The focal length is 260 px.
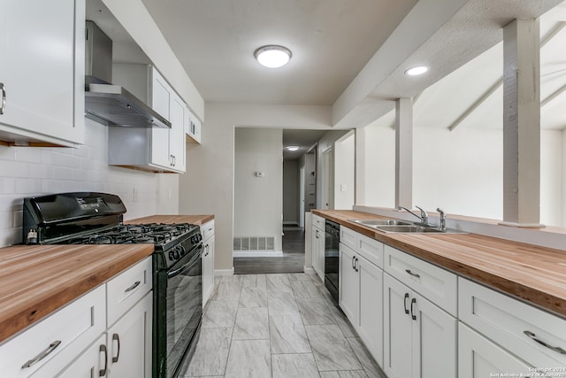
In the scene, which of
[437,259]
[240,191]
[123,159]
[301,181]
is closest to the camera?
[437,259]

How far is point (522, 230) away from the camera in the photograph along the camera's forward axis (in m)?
1.28

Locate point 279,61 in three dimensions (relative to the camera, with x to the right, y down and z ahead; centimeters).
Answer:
(-3, -115, 232)

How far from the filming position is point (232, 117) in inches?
142

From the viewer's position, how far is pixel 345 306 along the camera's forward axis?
224cm

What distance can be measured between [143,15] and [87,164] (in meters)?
1.07

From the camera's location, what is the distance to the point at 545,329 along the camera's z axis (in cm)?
66

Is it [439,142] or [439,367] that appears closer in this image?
[439,367]

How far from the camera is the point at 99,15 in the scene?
1430 mm

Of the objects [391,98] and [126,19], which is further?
[391,98]

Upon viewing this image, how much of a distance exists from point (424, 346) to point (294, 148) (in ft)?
20.4

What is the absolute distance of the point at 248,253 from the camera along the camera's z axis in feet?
15.3

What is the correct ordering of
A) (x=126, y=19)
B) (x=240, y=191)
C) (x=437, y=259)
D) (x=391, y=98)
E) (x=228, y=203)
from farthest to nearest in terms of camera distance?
(x=240, y=191), (x=228, y=203), (x=391, y=98), (x=126, y=19), (x=437, y=259)

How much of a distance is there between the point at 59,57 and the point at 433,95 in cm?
446

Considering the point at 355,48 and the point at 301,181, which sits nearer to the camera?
the point at 355,48

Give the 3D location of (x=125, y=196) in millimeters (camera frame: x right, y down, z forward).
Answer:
(-1349, 68, 2201)

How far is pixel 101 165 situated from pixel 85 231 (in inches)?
21.8

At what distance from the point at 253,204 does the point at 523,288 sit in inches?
163

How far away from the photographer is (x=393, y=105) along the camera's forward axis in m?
2.81

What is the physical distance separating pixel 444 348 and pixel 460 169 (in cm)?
481

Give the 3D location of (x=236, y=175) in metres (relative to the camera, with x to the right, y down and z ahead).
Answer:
(-0.84, -0.24, 4.64)

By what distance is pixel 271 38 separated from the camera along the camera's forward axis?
2.10 m

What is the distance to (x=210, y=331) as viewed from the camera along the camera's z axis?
2.13 m
